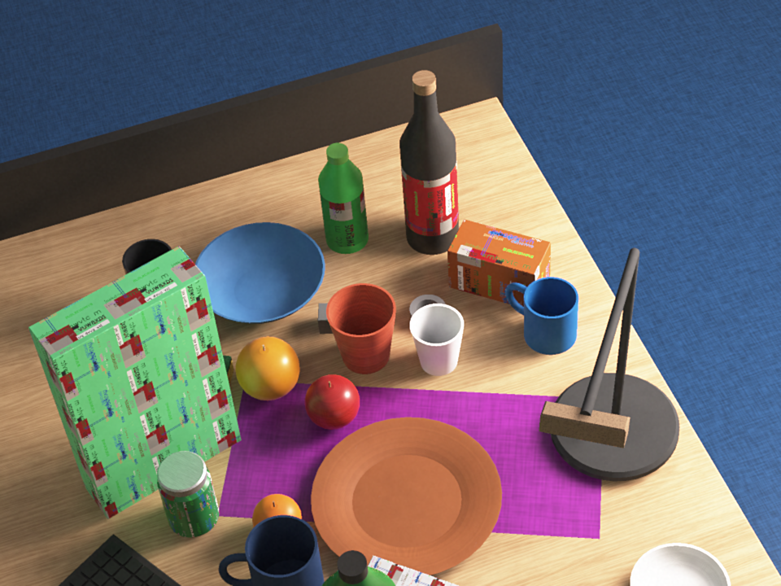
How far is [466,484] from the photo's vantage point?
6.807ft

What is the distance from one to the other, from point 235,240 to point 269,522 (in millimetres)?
523

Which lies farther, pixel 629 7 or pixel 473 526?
pixel 629 7

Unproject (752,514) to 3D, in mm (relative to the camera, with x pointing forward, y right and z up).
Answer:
(3087, 677, -414)

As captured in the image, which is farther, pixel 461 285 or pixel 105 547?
pixel 461 285

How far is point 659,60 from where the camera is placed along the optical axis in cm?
390.9

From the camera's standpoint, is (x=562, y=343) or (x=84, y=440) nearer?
(x=84, y=440)

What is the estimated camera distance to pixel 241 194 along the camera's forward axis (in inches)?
95.93

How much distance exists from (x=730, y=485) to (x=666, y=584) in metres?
1.203

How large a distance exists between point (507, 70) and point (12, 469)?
207.9cm

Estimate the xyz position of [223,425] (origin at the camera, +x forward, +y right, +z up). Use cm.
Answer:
(210.2, -21.3, -16.8)

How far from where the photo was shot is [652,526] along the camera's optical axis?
2.028m

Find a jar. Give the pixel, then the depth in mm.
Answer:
(187, 494), 1982 mm

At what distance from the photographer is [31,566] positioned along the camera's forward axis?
2.042m

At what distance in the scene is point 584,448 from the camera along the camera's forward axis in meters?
2.087

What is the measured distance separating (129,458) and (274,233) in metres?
0.452

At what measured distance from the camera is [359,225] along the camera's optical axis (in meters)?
2.315

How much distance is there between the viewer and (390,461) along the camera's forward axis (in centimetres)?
210.8
